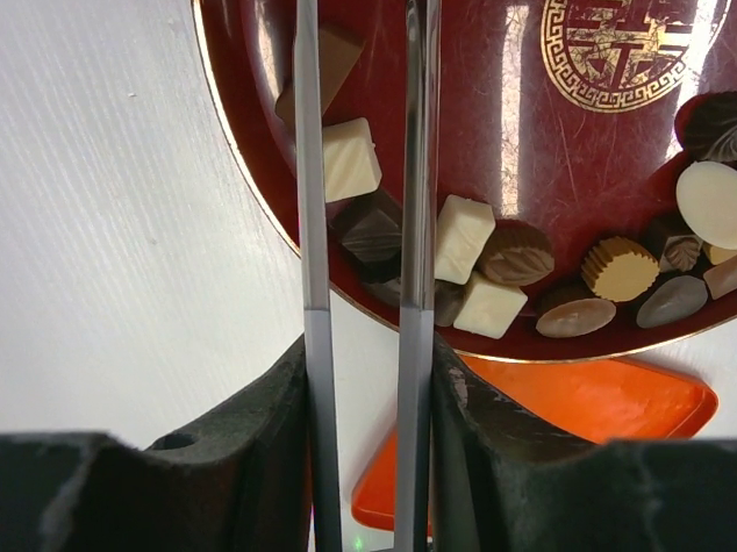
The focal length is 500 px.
Question: If the white square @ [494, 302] were moved to the opposite side of the gripper, would it then be to the left of the gripper from the camera's view?
(a) yes
(b) no
Answer: a

Question: If horizontal pixel positions are counted from the image's left edge, is the white square's value larger or smaller than the gripper's?
(a) smaller
(b) larger
Answer: b

Question: If the left and right halves of the photo were swapped, would the part of the red plate @ [573, 69] end up in the left half?
(a) yes
(b) no
Answer: a

Question: Assuming grippers parked at each side edge of the image and the closer one picks things up, will the right gripper pick up the red plate @ [573, 69]?
(a) no
(b) yes
Answer: b

